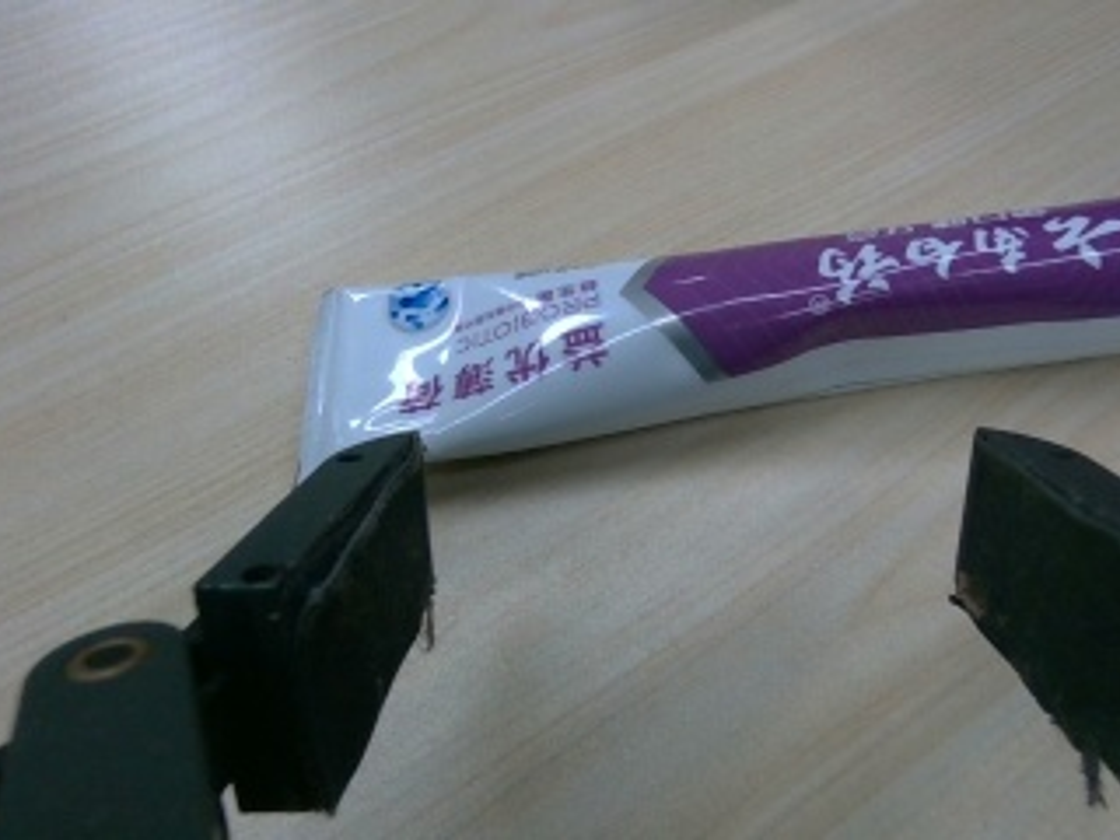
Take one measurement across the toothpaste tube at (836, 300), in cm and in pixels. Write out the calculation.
Actual span: about 2.8 cm
Endpoints: (829, 238), (846, 387)
Apparent span = sqrt((846 - 829)^2 + (387 - 238)^2) = 150 px
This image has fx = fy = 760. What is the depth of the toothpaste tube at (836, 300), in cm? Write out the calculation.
Depth = focal length * actual span / apparent span = 760 * 2.8 / 150 = 14.2 cm
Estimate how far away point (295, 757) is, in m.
0.07
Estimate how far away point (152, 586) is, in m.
0.13
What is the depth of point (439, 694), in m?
0.12
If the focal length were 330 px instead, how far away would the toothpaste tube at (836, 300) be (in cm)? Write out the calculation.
Depth = focal length * actual span / apparent span = 330 * 2.8 / 150 = 6.2 cm
